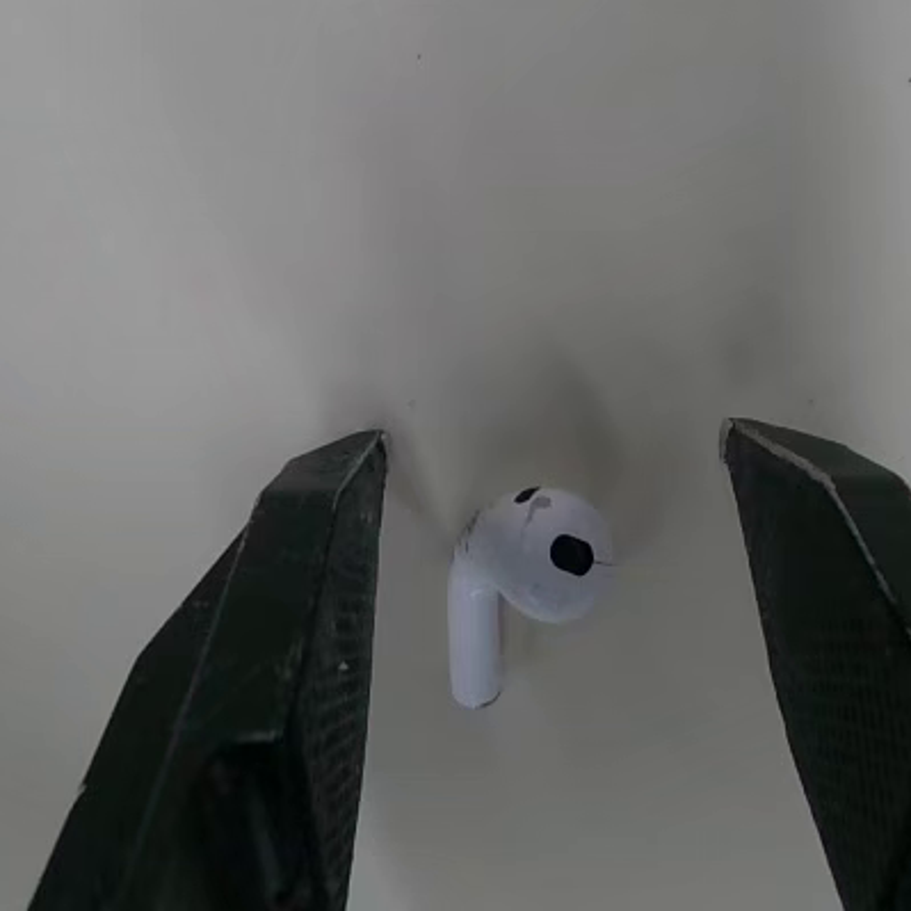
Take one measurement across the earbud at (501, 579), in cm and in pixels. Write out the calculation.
True size ≈ 1.4 cm
Edge pixels: (459, 536), (542, 621)
Size in pixels = √((542 - 459)² + (621 - 536)²) = 119 px
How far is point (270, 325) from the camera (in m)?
0.099
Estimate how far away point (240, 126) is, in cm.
9.3
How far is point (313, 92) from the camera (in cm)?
9.2
